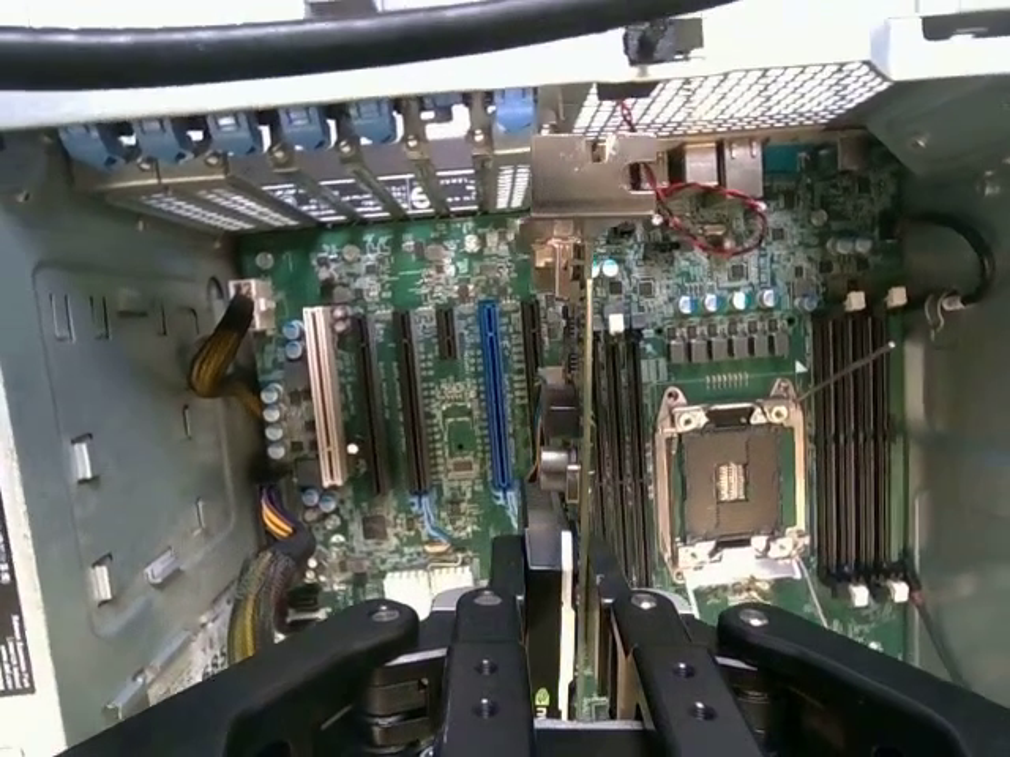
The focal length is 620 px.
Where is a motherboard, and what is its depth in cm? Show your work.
Pixel: (415, 343)
Edges: (264, 406), (901, 399)
Apparent size = sqrt((901 - 264)^2 + (406 - 399)^2) = 637 px
Real size ≈ 32.0 cm
Distance = focal length * real size / apparent size = 620 * 32.0 / 637 = 31.1 cm
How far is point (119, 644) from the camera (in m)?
0.196
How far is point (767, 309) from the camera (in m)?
0.307
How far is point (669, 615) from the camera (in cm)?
10.5
